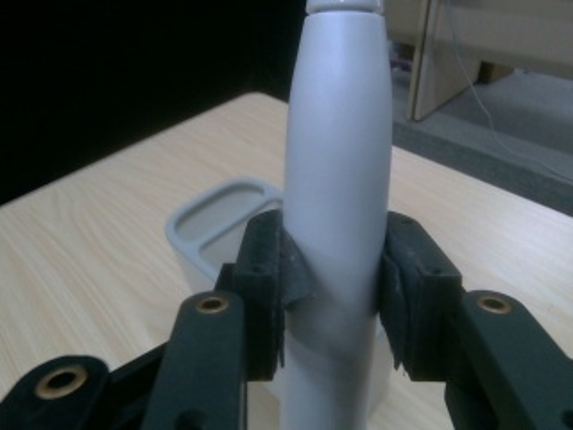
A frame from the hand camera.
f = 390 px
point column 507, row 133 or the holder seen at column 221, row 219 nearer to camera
the holder seen at column 221, row 219

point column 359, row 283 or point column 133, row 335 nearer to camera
point column 359, row 283

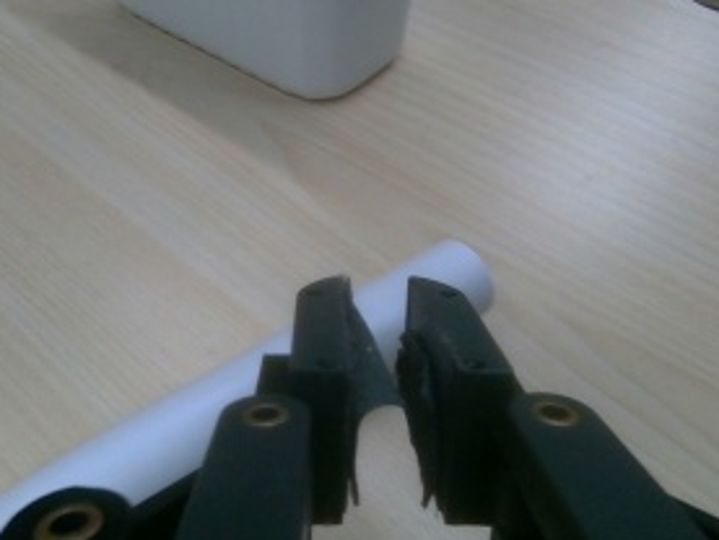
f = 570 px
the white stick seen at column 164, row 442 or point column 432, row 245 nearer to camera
the white stick seen at column 164, row 442

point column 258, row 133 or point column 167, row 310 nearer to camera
point column 167, row 310

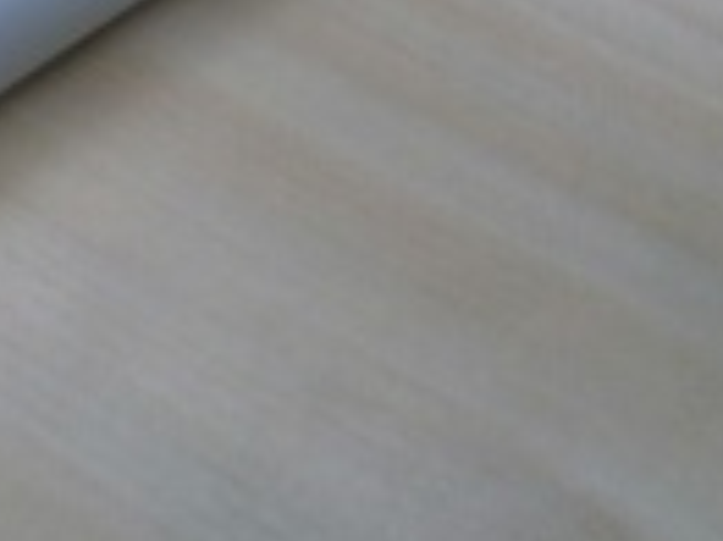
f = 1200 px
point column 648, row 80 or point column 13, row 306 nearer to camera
point column 13, row 306

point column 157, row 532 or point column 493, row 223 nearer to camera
point column 157, row 532

